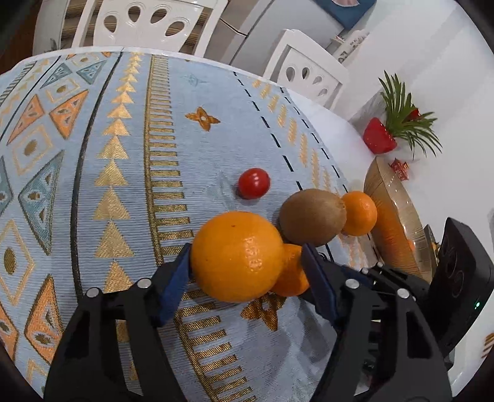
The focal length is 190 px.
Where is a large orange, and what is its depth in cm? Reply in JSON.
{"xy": [236, 255], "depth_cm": 9.4}
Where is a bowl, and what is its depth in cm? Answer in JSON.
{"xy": [392, 223], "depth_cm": 19.5}
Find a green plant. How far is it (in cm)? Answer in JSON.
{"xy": [400, 119], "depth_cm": 49.9}
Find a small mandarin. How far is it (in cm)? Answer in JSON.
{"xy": [292, 272], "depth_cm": 11.9}
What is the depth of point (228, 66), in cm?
33.9
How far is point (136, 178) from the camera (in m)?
0.13
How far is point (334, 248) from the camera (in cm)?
20.4
